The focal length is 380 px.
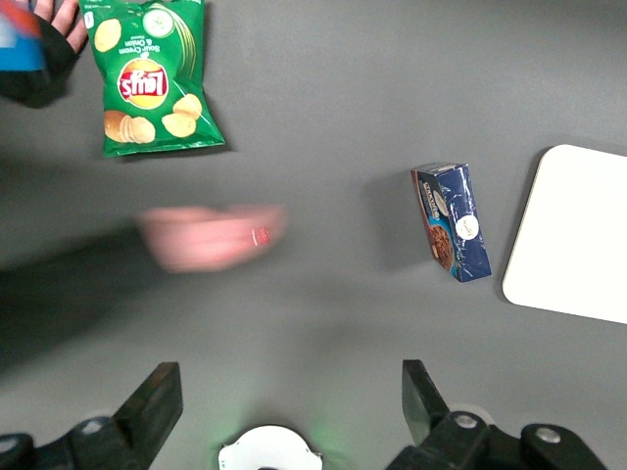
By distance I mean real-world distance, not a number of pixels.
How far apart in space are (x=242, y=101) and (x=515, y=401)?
2.159ft

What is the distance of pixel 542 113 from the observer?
0.53 meters

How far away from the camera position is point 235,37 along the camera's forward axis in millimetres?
503

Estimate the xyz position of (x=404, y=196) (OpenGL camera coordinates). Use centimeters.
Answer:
(13.0, 6.5, -56.1)

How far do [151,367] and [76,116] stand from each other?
410mm

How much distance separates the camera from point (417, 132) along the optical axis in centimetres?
53.6

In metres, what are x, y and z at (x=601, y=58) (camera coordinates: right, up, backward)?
(0.380, 0.243, -0.506)

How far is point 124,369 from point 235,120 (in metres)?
0.45

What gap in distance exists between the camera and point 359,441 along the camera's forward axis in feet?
2.25

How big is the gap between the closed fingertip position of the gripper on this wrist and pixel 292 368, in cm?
51.2

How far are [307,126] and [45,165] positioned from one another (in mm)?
377

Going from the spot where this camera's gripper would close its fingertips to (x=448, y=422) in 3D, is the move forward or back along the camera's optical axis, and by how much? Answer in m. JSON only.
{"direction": "back", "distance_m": 0.061}

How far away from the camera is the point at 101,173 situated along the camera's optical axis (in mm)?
540

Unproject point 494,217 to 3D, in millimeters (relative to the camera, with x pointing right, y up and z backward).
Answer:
(267, 33, -569)

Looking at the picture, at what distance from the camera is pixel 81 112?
0.52 meters

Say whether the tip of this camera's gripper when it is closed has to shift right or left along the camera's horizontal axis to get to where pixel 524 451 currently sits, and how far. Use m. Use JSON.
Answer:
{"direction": "right", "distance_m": 0.064}

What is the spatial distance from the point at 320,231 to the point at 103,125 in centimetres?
34.0

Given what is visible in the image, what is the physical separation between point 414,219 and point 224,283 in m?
0.31

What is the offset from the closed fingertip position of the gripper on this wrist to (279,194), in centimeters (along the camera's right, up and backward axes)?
(-4.2, 12.0, -39.7)

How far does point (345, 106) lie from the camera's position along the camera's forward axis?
0.53 metres

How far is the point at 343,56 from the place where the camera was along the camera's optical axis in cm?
51.1

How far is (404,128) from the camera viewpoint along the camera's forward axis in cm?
53.5
